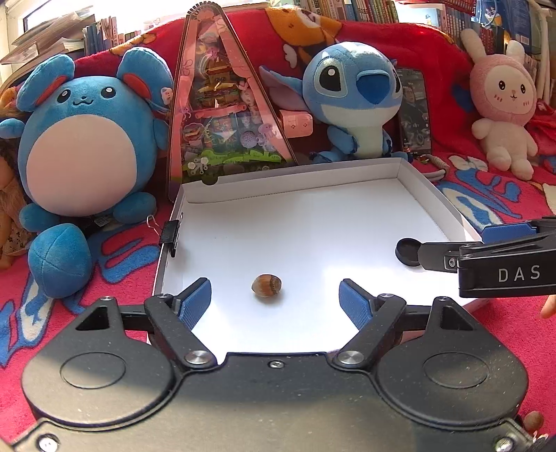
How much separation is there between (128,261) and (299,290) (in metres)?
0.181

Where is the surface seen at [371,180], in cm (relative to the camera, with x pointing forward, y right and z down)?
(33.5, 12.9, -5.2)

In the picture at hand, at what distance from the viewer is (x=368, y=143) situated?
32.4 cm

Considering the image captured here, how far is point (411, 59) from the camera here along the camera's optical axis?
1.147 feet

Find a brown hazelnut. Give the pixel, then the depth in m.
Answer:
(266, 284), 0.202 m

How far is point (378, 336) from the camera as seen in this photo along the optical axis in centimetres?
6.8

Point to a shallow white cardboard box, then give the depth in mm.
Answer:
(295,180), 319 mm

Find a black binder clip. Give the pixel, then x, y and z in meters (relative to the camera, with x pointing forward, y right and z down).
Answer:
(170, 234), at (0.225, -0.097, 0.015)

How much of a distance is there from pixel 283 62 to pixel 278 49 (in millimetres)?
21

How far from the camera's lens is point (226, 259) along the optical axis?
0.243 m

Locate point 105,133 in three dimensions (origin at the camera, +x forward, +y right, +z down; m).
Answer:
(0.225, -0.185, -0.093)

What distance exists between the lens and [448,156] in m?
0.397

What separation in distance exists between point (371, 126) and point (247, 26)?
0.232 metres

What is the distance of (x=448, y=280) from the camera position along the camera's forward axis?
205 mm

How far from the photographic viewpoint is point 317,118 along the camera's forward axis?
1.077ft

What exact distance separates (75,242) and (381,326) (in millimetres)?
274

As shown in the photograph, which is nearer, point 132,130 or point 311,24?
point 132,130

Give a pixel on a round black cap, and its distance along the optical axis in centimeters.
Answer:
(407, 251), 23.1 centimeters

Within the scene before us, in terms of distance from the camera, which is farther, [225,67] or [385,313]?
[225,67]

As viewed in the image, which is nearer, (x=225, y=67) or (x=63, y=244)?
(x=63, y=244)

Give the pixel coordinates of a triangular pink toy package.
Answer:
(222, 104)

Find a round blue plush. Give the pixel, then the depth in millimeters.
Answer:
(87,149), 218 millimeters

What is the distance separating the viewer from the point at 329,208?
296 mm
